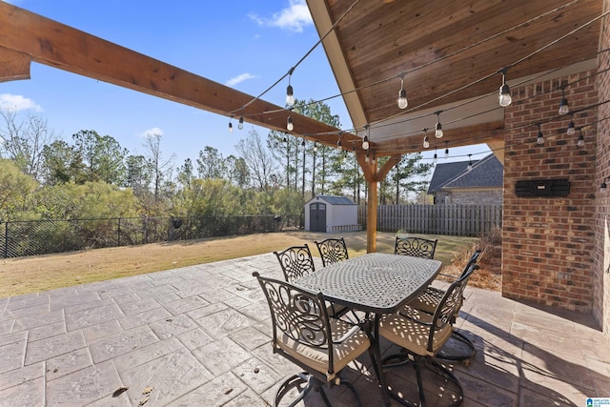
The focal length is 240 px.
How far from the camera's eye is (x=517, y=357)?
2.01m

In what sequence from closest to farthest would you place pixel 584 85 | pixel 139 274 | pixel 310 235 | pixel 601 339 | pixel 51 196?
pixel 601 339, pixel 584 85, pixel 139 274, pixel 51 196, pixel 310 235

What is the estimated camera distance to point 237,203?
11.4 meters

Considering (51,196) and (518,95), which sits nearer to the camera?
(518,95)

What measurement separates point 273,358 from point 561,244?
354 centimetres

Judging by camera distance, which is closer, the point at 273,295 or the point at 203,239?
the point at 273,295

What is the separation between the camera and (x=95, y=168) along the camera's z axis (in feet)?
50.2

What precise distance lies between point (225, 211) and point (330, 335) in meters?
9.99

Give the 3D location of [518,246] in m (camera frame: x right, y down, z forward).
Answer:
(2.81, 0.56, 3.21)

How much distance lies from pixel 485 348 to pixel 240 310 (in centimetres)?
249

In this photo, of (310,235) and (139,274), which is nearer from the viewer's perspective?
(139,274)

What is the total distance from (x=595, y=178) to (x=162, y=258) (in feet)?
25.2

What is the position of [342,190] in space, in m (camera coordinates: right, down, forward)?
(2.64, -0.94, 17.09)

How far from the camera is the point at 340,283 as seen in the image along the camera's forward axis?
6.44 ft

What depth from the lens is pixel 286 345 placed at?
1.53 meters

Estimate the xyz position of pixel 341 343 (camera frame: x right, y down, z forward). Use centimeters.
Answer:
(23, 87, 152)

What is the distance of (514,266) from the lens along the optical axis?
3.23 m

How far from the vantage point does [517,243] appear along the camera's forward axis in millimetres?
3211

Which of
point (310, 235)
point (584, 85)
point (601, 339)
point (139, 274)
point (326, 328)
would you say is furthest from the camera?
point (310, 235)

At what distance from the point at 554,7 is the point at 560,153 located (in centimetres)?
158

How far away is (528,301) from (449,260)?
279 cm

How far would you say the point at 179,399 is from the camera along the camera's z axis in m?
1.60

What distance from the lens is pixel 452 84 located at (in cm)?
367
